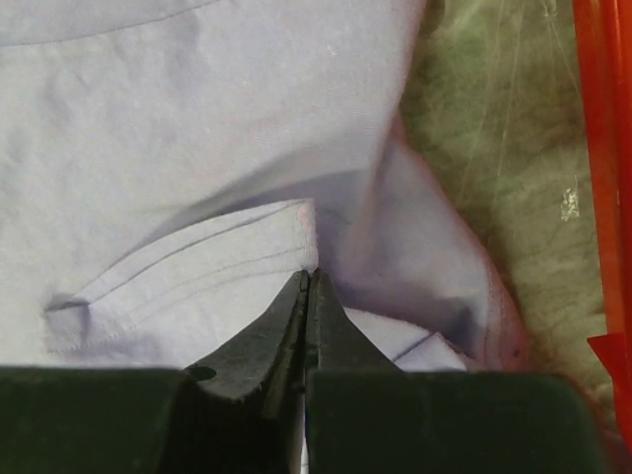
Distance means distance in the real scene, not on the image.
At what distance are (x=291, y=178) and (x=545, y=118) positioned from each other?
106 mm

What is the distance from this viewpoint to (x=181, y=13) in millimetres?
194

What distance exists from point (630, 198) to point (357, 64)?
104 millimetres

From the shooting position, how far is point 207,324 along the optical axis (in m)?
0.233

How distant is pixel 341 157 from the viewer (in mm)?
198

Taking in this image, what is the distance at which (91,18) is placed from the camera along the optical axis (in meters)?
0.199

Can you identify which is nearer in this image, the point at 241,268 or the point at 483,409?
the point at 483,409

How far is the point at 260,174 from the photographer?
0.213 metres

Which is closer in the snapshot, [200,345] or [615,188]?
[615,188]

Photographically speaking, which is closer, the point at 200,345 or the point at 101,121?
the point at 101,121

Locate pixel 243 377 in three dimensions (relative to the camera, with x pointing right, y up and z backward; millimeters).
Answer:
(-11, -21, -74)

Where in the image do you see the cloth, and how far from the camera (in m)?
(169,88), 0.205 m

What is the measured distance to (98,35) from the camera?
0.201 m

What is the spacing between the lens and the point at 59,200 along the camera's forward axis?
231 millimetres

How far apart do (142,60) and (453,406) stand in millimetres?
207

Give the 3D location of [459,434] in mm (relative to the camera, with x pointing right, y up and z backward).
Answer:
(9, -13, -31)

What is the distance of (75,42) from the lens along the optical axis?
0.667 feet

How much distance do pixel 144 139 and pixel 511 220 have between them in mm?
163
